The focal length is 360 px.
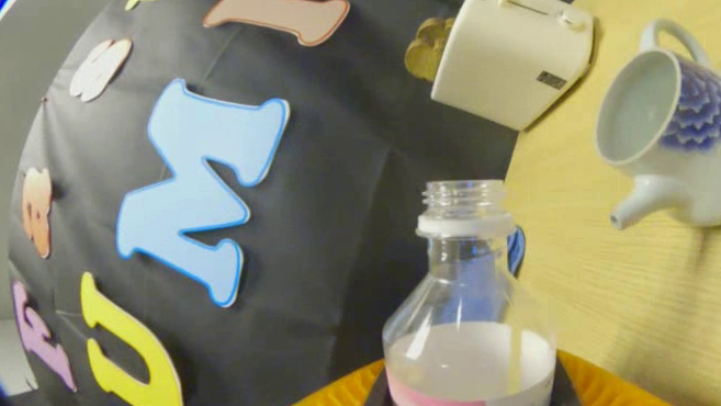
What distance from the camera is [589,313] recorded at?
191mm

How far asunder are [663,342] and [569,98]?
1.117 ft

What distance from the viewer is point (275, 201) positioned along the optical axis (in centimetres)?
55.5

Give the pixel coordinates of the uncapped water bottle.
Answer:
[470,378]

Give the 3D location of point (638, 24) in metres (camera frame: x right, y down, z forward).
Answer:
(0.229, -0.188, 0.199)

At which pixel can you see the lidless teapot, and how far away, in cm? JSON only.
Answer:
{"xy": [691, 135], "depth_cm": 7.6}

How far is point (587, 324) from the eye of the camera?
18.8 centimetres

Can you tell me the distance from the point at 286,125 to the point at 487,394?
1.793 ft

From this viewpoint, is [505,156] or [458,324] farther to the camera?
[505,156]

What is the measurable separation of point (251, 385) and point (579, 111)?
27.56 inches

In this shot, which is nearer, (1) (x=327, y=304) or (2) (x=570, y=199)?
(2) (x=570, y=199)

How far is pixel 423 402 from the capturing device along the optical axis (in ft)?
0.306

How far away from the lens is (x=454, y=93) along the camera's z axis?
17.78 inches

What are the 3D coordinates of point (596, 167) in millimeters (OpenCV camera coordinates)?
(198, -36, 248)

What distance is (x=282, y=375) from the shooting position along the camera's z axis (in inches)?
21.19

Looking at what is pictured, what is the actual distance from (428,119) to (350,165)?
0.151m

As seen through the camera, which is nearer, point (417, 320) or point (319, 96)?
point (417, 320)

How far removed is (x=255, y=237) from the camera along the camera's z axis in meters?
0.556

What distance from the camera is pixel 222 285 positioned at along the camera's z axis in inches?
21.76
